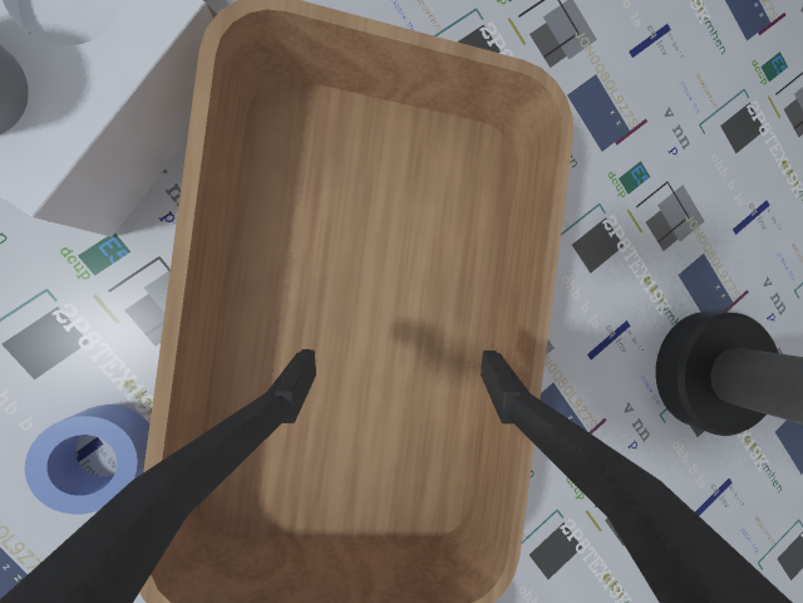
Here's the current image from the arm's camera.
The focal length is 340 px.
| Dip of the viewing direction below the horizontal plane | 80 degrees |
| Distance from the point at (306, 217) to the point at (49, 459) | 18.4 centimetres |
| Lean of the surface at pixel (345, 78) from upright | 0 degrees |
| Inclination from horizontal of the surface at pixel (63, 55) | 0 degrees |
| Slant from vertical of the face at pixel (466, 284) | 90 degrees |
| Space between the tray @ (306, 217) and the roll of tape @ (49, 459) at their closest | 2.1 centimetres |
